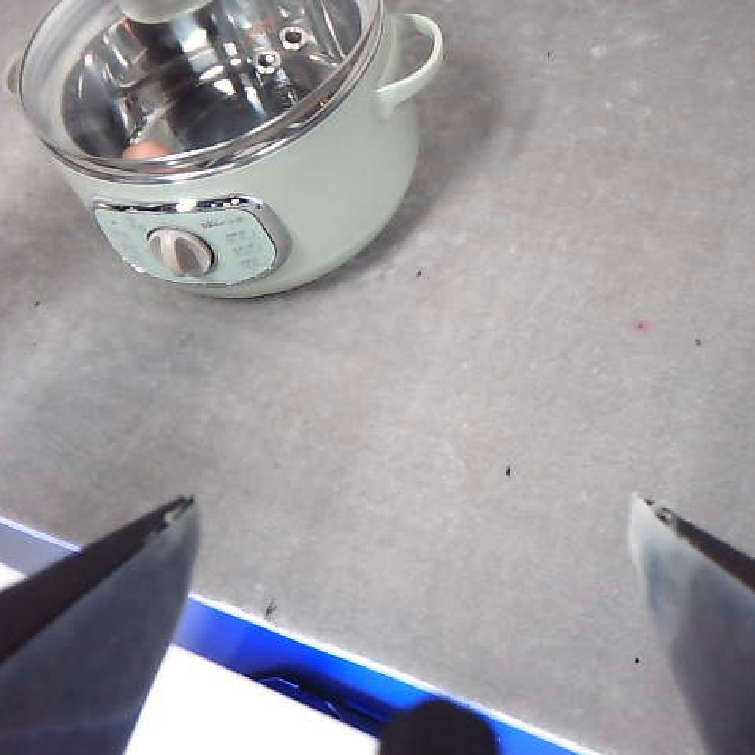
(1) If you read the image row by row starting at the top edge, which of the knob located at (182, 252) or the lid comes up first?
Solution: The lid
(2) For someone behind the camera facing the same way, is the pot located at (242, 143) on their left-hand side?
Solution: Yes
